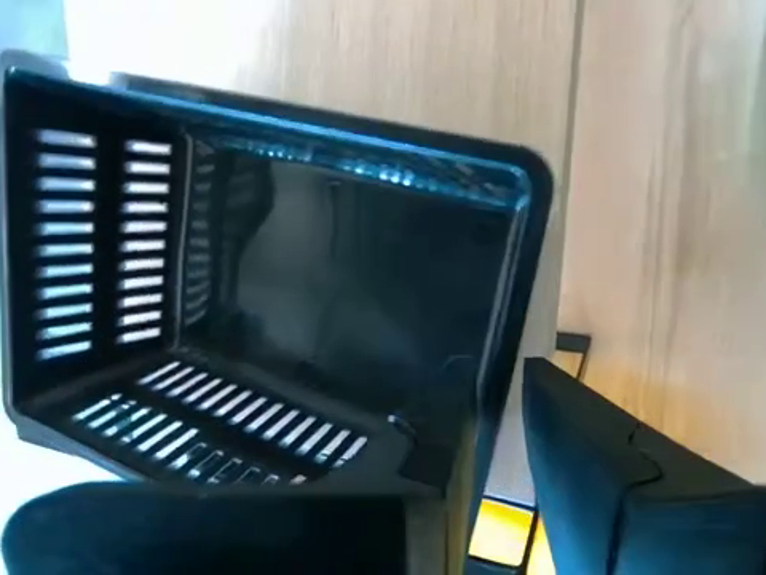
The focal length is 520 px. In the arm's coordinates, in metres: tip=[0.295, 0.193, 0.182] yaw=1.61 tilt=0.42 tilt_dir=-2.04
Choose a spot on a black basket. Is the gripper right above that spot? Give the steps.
Black basket: at (283, 288)
Where the gripper would land: (606, 278)
Gap right in the picture ≈ -0.092 m
Gap up in the picture ≈ 0.011 m
Picture right, in the arm's axes = (cos(yaw), sin(yaw)) = (cos(1.61), sin(1.61)) = (-0.039, 0.999)
Picture up, in the arm's axes = (-sin(yaw), cos(yaw)) = (-0.999, -0.039)
Move = gap right · picture right + gap up · picture up = -0.092 · (-0.039, 0.999) + 0.011 · (-0.999, -0.039) = (-0.007, -0.092) m
Goal = tip + move = (0.295, 0.193) + (-0.007, -0.092) = (0.288, 0.101) m
Distance to move = √((-0.007)² + (-0.092)²) = 0.092 m
Lined up (within 0.02 m)? 0.092 ≥ 0.02, so no
